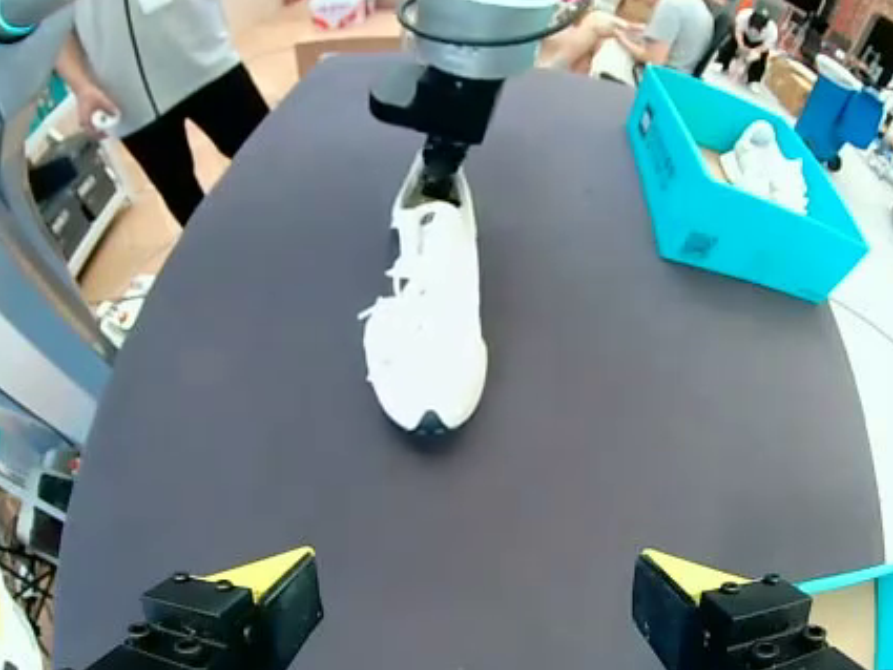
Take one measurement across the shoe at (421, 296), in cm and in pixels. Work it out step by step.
Actual size ≈ 9.1 cm
Endpoints: (375, 301), (480, 291)
Size in the image = √((480 - 375)² + (301 - 291)²) = 105 px
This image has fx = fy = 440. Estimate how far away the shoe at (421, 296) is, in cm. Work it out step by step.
Depth = focal length × actual size / size in the image = 440 × 9.1 / 105 = 38.1 cm
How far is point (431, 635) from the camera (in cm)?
31.8
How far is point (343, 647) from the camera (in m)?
0.305
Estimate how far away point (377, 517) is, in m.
0.356
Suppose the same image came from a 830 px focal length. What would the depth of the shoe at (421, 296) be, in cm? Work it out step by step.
Depth = focal length × actual size / size in the image = 830 × 9.1 / 105 = 71.9 cm
